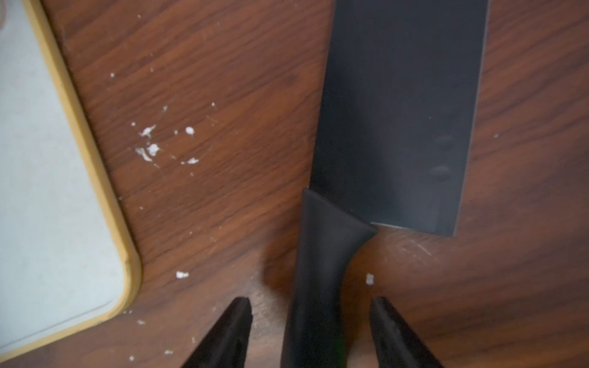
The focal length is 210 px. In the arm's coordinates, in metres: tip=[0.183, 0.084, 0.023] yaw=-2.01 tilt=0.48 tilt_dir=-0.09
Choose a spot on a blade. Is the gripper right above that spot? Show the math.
Blade: pixel (403, 70)
Where the gripper would land: (301, 302)
Error right in the picture ≈ 0.045 m
Error up in the picture ≈ 0.100 m
Picture right, in the arm's axes = (cos(yaw), sin(yaw)) = (cos(-2.01), sin(-2.01)) = (-0.425, -0.905)
Picture up, in the arm's axes = (-sin(yaw), cos(yaw)) = (0.905, -0.425)
Move = error right × picture right + error up × picture up = 0.045 × (-0.425, -0.905) + 0.100 × (0.905, -0.425) = (0.071, -0.083) m
New position = tip + move = (0.183, 0.084) + (0.071, -0.083) = (0.254, 0.001) m
Length of the move = √(0.071² + (-0.083)²) = 0.109 m
Lined up (within 0.02 m)? 0.109 ≥ 0.02, so no
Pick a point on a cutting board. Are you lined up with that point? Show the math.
Cutting board: pixel (70, 266)
Where the gripper would land: (301, 302)
Error right in the picture ≈ -0.140 m
Error up in the picture ≈ 0.004 m
Picture right, in the arm's axes = (cos(yaw), sin(yaw)) = (cos(-2.01), sin(-2.01)) = (-0.425, -0.905)
Picture up, in the arm's axes = (-sin(yaw), cos(yaw)) = (0.905, -0.425)
Move = error right × picture right + error up × picture up = -0.140 × (-0.425, -0.905) + 0.004 × (0.905, -0.425) = (0.063, 0.125) m
New position = tip + move = (0.183, 0.084) + (0.063, 0.125) = (0.246, 0.209) m
Length of the move = √(0.063² + 0.125²) = 0.140 m
Lined up (within 0.02 m)? 0.140 ≥ 0.02, so no
